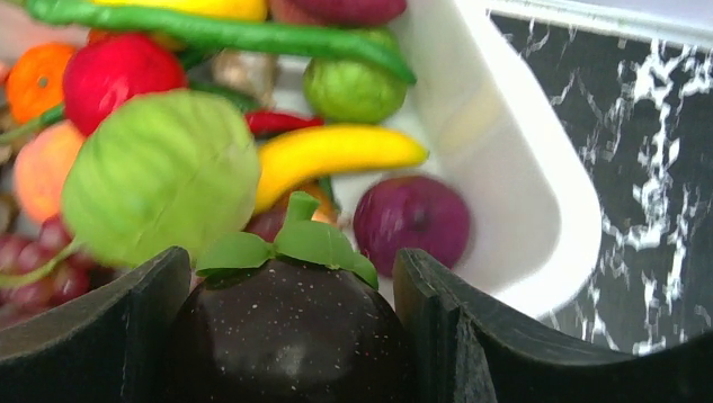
Guess how far the dark purple mangosteen at pixel x=285, y=366 is from the lens. Tell me briefly.
=> About 3.7 in.
Guess how far the green cabbage at pixel x=162, y=173 is from the lens. Tell me briefly.
=> About 8.0 in.
Guess how far point x=336, y=35 is from the lens. Tell me briefly.
=> About 11.4 in.
Guess how far the white tub at pixel x=517, y=208 is from the lens. Tell me briefly.
=> About 10.1 in.
Guess how far the yellow banana at pixel x=338, y=148 is from the lens. Tell me briefly.
=> About 12.7 in.
Guess how far point x=615, y=286 is from the lens. Tell me briefly.
=> About 14.0 in.
Which of these two is further from the camera: point x=462, y=84, point x=223, y=257? Tell me briefly.
=> Farther: point x=462, y=84
What's nearer the camera in this picture, point x=345, y=162 or point x=90, y=314? Tell me briefly.
=> Point x=90, y=314.
